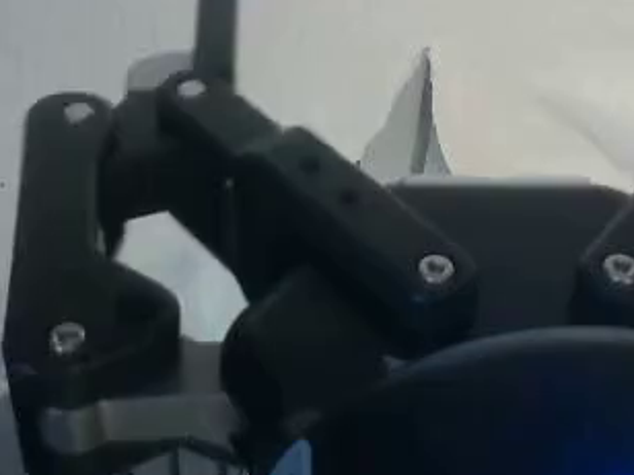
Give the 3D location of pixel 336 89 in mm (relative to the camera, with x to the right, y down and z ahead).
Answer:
(11, -85, 711)

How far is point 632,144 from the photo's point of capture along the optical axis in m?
0.74

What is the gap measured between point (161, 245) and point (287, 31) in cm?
20.4

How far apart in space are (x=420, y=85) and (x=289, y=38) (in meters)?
0.08

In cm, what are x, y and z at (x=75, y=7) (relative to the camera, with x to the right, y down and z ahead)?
(-13.0, -12.4, 66.6)

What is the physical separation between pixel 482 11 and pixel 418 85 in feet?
0.20

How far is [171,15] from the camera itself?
2.194 ft

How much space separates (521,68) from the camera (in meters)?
0.70

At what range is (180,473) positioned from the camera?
1.09 m

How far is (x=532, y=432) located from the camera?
110 mm

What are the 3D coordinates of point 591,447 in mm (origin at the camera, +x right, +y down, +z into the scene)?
(23, 18, 108)

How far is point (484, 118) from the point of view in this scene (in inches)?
28.60

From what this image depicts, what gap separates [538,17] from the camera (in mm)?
666

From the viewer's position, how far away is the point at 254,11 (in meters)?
0.67

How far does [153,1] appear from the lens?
66.1 centimetres
